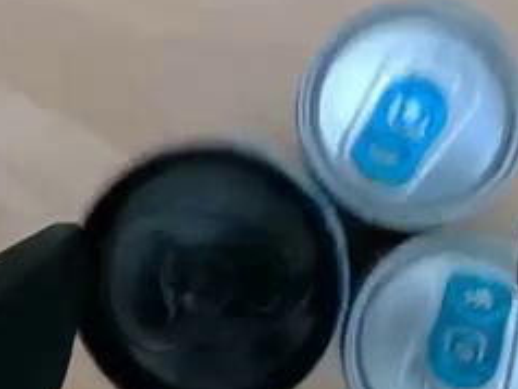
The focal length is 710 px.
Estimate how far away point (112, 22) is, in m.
0.30
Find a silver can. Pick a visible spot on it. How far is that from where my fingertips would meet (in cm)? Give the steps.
Where the fingertips would meet: pixel (302, 241), depth ≈ 10.9 cm
Silver can: pixel (414, 109), depth ≈ 15.6 cm
Ahead = object depth − fingertip depth = 15.6 − 10.9 = 4.7 cm
Right of the fingertips ≈ 2.9 cm
Down from the fingertips ≈ -2.1 cm
Straight-line distance = √(ahead² + right² + down²) = √(4.7² + 2.9² + (-2.1)²) = 5.9 cm
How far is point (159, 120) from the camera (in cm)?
29.9
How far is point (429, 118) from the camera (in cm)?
15.5
